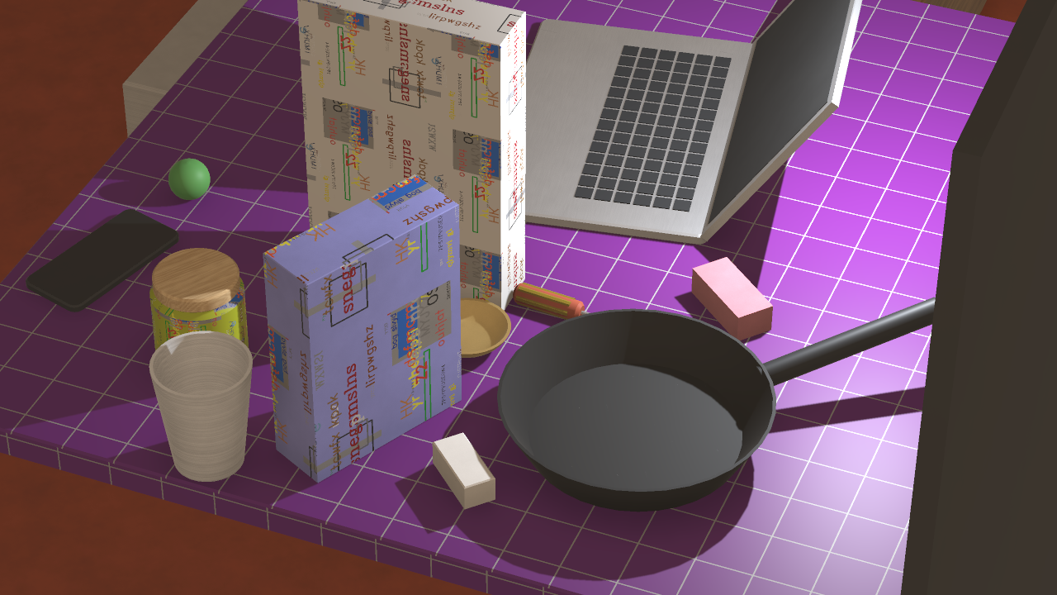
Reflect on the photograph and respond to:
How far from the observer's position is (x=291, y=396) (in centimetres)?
244.9

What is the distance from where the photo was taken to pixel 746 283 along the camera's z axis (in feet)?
8.70

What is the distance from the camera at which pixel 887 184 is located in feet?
9.24

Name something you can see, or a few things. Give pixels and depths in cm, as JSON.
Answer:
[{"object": "jar", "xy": [197, 296], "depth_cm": 252.8}, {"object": "cup", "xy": [204, 402], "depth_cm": 241.0}]

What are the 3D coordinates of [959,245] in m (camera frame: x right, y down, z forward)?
(0.297, -0.036, 2.008)

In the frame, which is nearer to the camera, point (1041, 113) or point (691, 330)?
point (1041, 113)

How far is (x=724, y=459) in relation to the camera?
98.45 inches

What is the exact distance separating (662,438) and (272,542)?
1.10 meters

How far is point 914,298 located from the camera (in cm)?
268.0

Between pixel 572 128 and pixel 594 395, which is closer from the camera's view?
pixel 594 395

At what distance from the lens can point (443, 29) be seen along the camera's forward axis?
8.174 feet

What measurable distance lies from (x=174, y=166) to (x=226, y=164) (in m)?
0.07

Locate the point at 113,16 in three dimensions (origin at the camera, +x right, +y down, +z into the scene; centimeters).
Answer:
(-62.9, -42.5, 441.6)

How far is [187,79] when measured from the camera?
295.0cm

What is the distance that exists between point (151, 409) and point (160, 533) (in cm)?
100.4

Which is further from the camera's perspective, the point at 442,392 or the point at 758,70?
the point at 758,70

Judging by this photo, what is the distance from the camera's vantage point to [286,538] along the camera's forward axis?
352.9 cm

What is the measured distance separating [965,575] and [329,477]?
0.54 m
